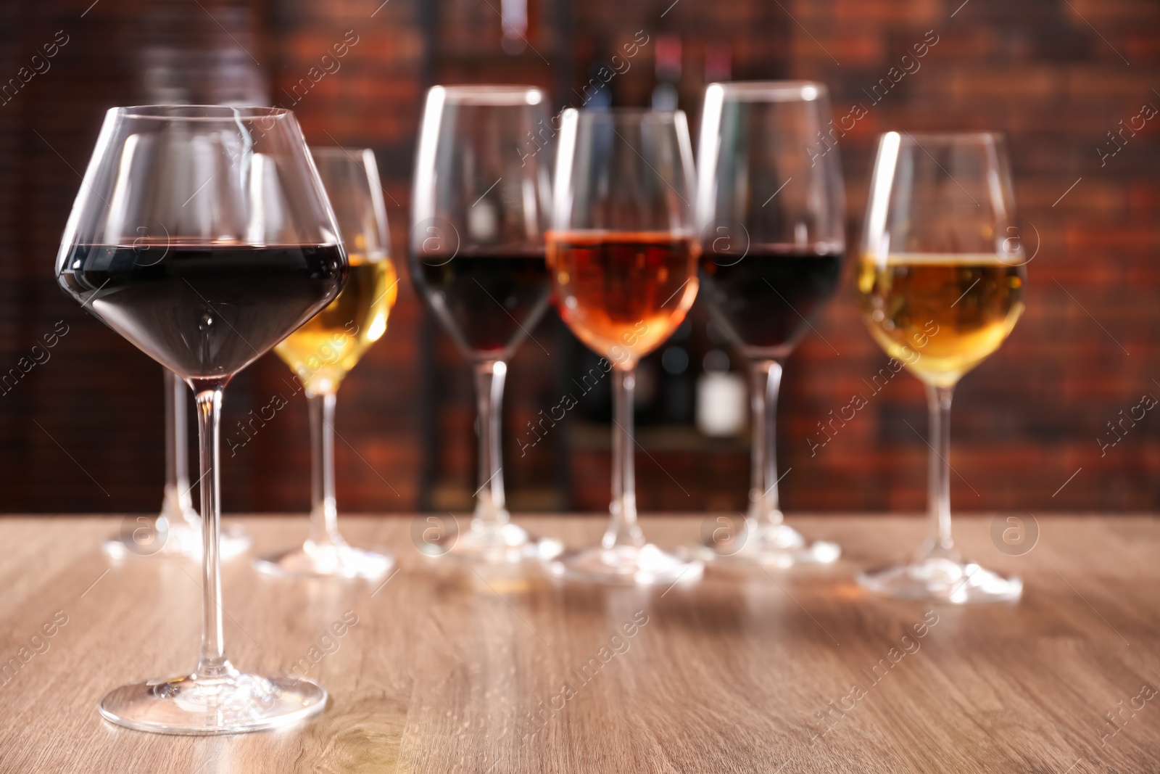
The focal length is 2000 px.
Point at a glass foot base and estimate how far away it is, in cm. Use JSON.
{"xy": [212, 704], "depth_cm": 71.4}
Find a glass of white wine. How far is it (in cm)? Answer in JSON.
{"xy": [942, 313], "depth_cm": 92.0}
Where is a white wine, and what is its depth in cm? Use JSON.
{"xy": [941, 309], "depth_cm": 92.0}
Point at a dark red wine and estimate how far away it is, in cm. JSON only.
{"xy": [204, 298], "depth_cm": 71.3}
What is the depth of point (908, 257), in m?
0.919
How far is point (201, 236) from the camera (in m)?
0.699
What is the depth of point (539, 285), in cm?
101.9
